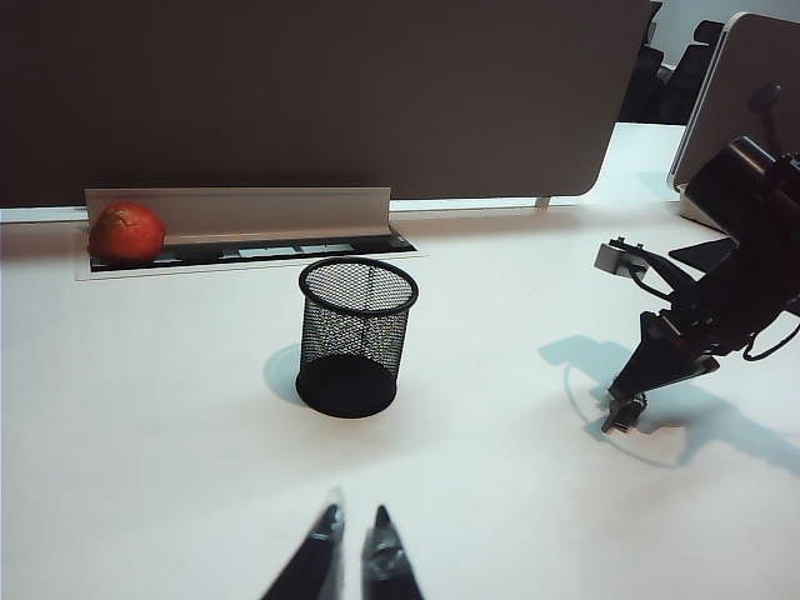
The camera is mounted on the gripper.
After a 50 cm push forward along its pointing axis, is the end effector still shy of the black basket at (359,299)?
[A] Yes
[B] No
[B] No
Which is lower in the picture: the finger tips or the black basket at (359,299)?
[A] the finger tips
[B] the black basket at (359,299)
[A] the finger tips
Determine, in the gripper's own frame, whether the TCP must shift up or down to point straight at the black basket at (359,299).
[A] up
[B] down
[B] down
